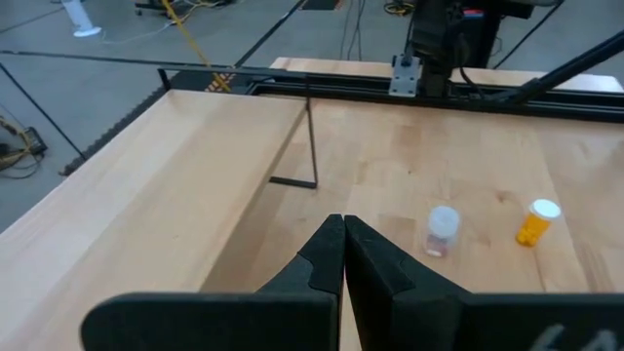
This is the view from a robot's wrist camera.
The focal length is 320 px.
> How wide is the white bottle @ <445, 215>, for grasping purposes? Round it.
3 cm
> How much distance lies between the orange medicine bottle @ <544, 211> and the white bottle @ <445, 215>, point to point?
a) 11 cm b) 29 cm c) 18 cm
a
